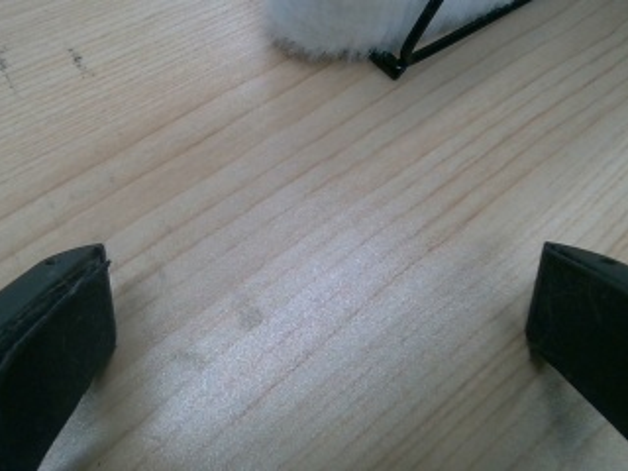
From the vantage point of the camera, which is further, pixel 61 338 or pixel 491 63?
pixel 491 63

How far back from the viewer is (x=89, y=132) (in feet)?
0.393

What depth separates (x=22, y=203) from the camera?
0.357ft

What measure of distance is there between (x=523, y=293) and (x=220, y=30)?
0.121 m

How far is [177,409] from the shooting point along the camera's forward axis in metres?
0.091

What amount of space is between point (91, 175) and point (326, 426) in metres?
0.090

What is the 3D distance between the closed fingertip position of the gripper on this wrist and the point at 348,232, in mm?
13

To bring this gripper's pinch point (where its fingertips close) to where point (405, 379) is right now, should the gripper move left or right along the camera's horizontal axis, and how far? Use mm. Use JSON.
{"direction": "right", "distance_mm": 21}

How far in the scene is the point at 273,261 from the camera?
0.107 m

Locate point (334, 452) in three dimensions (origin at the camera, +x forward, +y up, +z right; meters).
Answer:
(0.090, -0.046, 0.004)

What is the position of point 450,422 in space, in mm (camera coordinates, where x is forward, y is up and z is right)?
(94, -40, 29)

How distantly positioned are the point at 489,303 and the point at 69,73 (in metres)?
0.140

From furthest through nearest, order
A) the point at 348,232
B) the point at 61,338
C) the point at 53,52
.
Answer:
the point at 53,52
the point at 348,232
the point at 61,338

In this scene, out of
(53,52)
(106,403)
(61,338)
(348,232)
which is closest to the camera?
(61,338)

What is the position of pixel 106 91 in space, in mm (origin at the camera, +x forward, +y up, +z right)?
(127, 45, -64)

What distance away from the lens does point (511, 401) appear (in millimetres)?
97

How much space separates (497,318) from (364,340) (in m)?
0.032

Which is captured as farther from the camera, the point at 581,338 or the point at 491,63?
the point at 491,63

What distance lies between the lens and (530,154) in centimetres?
12.7

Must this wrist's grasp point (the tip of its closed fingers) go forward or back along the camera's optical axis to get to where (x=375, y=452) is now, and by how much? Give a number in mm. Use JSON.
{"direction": "back", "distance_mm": 23}

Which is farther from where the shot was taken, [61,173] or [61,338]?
[61,173]

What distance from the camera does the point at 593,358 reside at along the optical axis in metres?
0.077

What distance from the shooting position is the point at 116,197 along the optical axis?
111mm

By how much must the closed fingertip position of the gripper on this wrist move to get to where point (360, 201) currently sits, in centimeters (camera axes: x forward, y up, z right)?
(0.2, 1.7, 1.3)

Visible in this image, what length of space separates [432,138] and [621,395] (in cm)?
7.8

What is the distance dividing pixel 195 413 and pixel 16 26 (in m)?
0.142

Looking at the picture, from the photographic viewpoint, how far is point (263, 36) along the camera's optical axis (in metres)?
0.141
